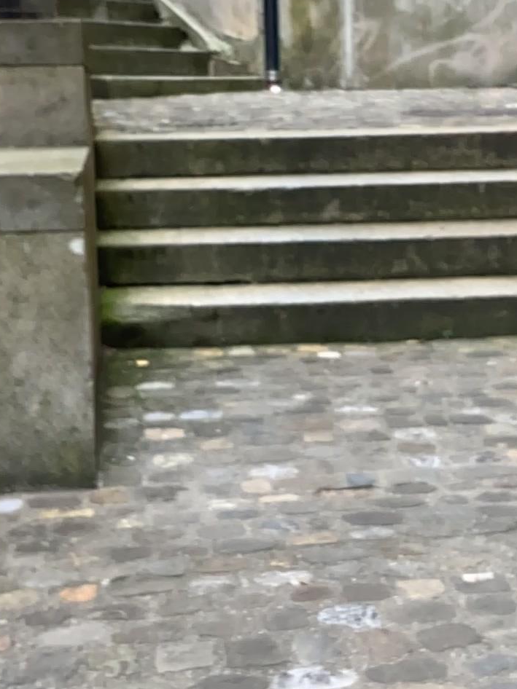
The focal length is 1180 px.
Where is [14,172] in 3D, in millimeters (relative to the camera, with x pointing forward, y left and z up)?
(2334, 483, 341)

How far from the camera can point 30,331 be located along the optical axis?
94.8 inches

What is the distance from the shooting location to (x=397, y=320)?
382cm

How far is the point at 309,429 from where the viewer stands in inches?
112

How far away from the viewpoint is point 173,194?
4.26m

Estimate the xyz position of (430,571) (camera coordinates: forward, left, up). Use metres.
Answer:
(2.03, -0.29, -0.39)

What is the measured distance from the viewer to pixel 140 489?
246cm

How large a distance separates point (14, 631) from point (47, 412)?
0.68 m

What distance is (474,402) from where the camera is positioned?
3040mm

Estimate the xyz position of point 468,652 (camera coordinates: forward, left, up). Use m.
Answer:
(1.74, -0.31, -0.45)

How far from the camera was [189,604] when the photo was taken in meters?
1.92

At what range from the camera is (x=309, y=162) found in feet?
14.7

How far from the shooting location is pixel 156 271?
395 centimetres
